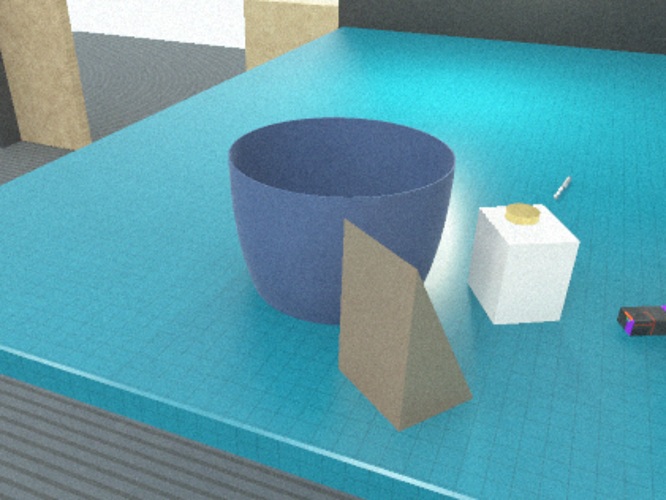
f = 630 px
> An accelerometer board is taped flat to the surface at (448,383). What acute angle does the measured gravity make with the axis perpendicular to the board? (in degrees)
Around 90 degrees
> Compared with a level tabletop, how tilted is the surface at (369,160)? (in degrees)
Around 87 degrees
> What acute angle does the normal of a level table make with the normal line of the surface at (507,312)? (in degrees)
Around 90 degrees
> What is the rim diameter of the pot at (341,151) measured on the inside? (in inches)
Around 6.8 inches
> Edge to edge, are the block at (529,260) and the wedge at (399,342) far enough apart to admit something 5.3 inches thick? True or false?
False
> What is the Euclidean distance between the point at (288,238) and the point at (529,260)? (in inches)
Around 7.0 inches
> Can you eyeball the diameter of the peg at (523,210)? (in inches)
Around 1.0 inches
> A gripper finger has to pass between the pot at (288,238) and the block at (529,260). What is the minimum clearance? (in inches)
Around 1.0 inches
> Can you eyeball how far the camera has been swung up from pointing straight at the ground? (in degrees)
Around 61 degrees
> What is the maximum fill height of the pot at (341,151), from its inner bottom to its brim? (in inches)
Around 4.3 inches
